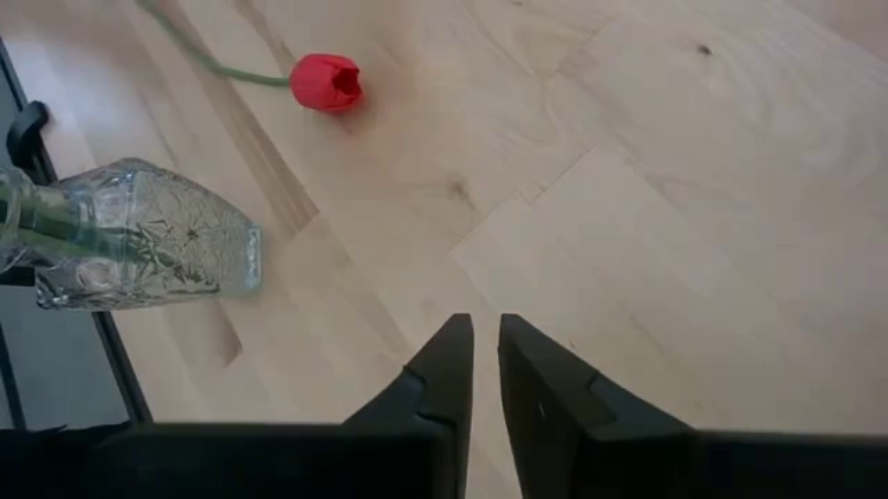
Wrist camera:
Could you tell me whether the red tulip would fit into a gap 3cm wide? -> No
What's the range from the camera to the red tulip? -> About 24.8cm.
